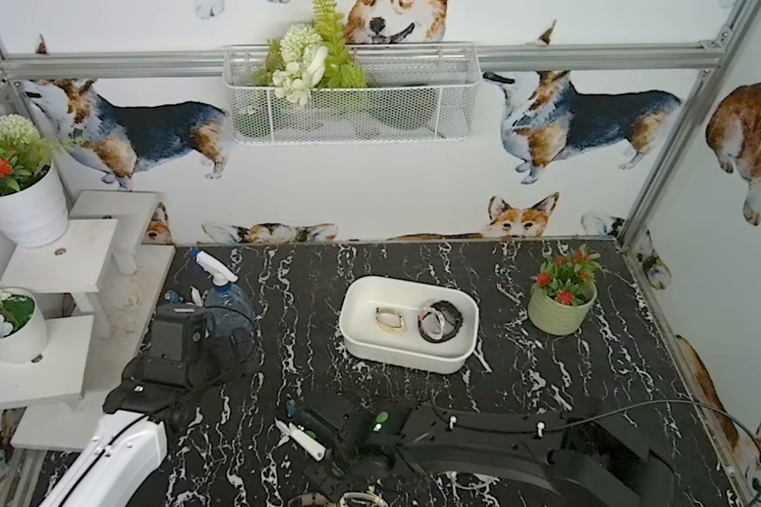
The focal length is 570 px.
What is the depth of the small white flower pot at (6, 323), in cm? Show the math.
True size: about 10.9 cm
Edge pixels: (6, 286), (6, 360)
Apparent size = 360 - 286 = 74 px
Depth = focal length * true size / apparent size = 570 * 10.9 / 74 = 84.0 cm
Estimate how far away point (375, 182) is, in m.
1.151
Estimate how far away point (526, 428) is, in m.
0.538
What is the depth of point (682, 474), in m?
0.909
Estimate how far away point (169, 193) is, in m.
1.183
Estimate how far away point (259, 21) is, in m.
0.892
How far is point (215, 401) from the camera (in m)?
1.005
